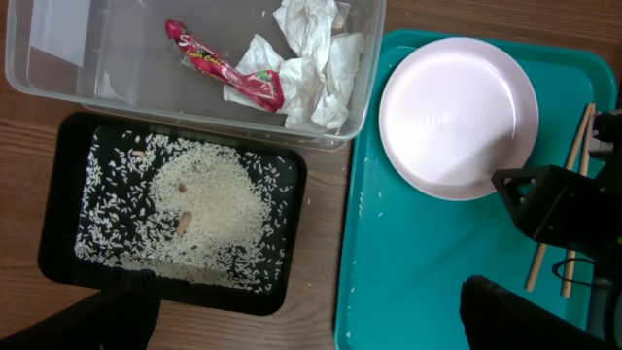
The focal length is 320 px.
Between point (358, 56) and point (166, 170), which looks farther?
point (166, 170)

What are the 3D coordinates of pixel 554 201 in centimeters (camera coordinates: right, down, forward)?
(20.7, 2.2, 26.7)

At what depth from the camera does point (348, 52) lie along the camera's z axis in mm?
329

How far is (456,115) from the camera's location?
38.2 cm

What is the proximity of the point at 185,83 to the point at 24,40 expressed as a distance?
14.2 cm

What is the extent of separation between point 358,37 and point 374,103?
8.4 centimetres

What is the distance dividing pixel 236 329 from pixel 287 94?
286 mm

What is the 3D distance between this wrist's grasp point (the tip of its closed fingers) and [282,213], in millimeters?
287

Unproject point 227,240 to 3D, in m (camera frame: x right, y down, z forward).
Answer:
(-0.101, 0.077, 0.377)

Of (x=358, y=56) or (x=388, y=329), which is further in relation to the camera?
(x=388, y=329)

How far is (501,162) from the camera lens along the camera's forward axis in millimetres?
384

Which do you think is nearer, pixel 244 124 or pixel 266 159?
pixel 244 124

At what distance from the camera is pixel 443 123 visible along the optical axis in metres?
0.382

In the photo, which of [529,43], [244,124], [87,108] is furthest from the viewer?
[529,43]

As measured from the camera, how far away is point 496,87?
38.2 centimetres

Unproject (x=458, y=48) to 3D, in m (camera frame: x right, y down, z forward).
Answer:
(0.173, -0.151, 0.371)

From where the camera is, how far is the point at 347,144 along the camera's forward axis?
383 millimetres

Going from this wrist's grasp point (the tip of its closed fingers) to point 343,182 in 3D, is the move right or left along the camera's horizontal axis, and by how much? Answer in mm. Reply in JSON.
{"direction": "right", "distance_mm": 39}

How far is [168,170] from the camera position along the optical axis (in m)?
0.374

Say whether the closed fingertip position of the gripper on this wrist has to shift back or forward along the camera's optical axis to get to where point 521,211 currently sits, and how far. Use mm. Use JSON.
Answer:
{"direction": "forward", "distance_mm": 194}

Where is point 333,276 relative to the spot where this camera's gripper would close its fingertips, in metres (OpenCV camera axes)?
(0.027, 0.089, 0.290)

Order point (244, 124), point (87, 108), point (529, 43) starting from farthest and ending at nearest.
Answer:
point (529, 43), point (87, 108), point (244, 124)

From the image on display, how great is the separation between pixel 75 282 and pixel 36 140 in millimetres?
175

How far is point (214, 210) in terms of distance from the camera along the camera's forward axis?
37.6 cm

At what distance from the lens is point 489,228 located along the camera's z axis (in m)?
0.387

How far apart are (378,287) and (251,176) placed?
8.07 inches

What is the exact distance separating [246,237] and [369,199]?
0.155 m
